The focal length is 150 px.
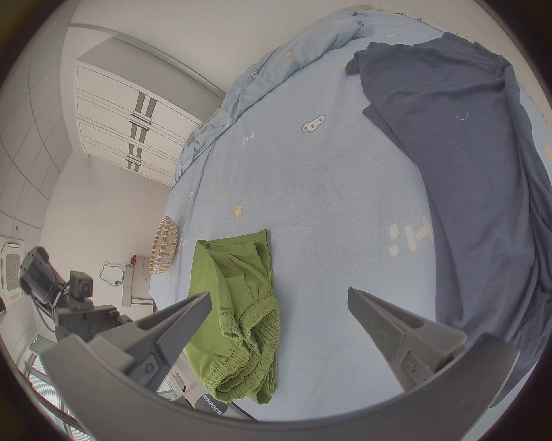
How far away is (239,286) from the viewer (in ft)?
0.63

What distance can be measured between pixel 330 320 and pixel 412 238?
125 mm

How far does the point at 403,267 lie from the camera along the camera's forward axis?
0.376 feet

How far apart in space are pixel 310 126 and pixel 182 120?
1432 mm

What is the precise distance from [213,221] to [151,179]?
2.53 meters

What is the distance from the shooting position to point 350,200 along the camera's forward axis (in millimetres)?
172

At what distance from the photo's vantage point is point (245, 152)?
15.43 inches

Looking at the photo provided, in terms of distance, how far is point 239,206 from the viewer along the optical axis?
1.078 feet

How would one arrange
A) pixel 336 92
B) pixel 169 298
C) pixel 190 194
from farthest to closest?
1. pixel 190 194
2. pixel 169 298
3. pixel 336 92

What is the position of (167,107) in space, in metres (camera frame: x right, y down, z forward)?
(-0.932, -0.981, 0.904)

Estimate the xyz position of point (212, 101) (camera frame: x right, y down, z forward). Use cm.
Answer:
(-64.4, -123.3, 120.9)

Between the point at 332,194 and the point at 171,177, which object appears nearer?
the point at 332,194

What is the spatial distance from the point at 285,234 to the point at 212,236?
0.772 feet

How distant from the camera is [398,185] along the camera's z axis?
0.448 feet

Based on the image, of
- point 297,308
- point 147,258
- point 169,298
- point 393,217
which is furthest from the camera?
point 147,258

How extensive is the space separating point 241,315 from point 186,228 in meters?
0.50

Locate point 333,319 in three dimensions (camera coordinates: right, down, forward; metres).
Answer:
(0.066, 0.112, 0.143)

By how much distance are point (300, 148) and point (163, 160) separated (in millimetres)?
2107

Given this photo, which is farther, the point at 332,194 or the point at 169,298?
the point at 169,298

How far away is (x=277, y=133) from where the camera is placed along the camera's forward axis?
0.32 meters

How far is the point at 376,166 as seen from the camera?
0.16 metres

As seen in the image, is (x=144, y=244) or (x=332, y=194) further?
(x=144, y=244)

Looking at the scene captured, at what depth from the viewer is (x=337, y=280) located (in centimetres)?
15.5
